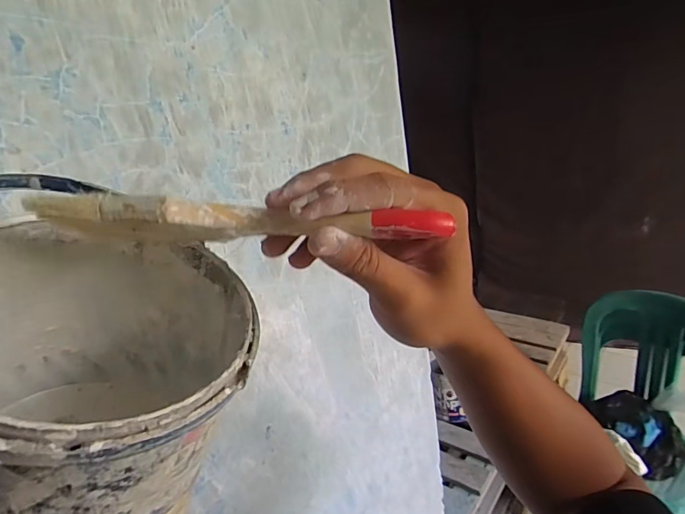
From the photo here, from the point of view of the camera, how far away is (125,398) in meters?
0.364

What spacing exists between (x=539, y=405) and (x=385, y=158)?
1.458 feet

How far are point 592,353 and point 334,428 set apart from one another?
1128mm

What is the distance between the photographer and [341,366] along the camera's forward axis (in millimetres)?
650

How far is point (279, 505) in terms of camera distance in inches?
23.30

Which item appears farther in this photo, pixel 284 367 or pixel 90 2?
pixel 284 367

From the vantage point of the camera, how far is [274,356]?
55.3 cm

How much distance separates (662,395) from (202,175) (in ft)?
5.049

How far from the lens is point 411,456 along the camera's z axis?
830 mm

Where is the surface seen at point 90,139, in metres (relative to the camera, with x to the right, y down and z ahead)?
(-0.206, -0.096, 0.376)

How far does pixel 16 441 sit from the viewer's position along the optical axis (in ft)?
0.542

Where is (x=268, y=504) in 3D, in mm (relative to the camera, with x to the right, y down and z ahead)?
(-95, 322, 577)

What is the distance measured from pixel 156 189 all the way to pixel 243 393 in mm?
253

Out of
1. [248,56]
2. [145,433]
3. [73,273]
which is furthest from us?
[248,56]

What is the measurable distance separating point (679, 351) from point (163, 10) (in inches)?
59.07

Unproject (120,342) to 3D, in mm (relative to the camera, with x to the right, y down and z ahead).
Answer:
(-164, 63, 339)

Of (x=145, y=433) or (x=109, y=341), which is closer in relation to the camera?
(x=145, y=433)

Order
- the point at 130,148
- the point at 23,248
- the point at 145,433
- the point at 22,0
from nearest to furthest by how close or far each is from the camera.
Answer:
1. the point at 145,433
2. the point at 23,248
3. the point at 22,0
4. the point at 130,148

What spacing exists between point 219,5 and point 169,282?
0.296 m

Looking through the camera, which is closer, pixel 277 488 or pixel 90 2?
pixel 90 2

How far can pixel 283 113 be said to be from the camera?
519 millimetres

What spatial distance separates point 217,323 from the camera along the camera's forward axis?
0.297m

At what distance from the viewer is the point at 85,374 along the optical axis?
13.76 inches
